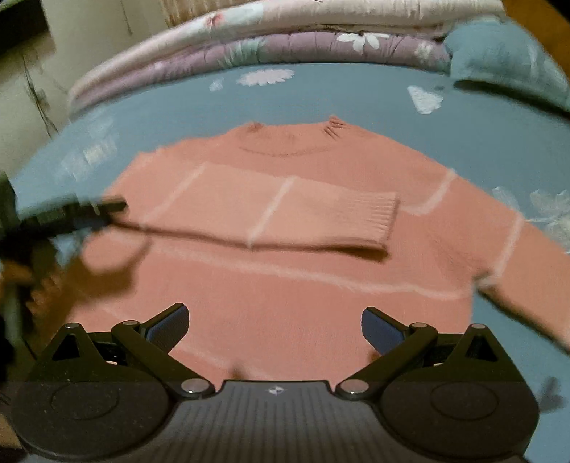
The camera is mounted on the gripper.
What is the distance between the camera and the blue flower-printed bed sheet at (357, 101)? Tell me briefly. Looks like 17.8 in.
distance camera the surface at (371, 159)
Answer in a sentence. I'd estimate 12.5 in.
I want to know how far the surface at (437, 87) is from the camera. Tell me briefly. About 19.2 in.
The surface at (424, 103) is how far from the camera? Tell me briefly. Roughly 17.0 in from the viewpoint.
Does the surface at (153, 326) fall at a range of less than 3 in from the camera? no
Estimate the camera's range to the surface at (313, 372). Answer in a sentence. I'd say 6.8 in.
For the surface at (325, 38) and the surface at (331, 203), which is farther from the camera? Answer in a sentence. The surface at (325, 38) lies farther out.
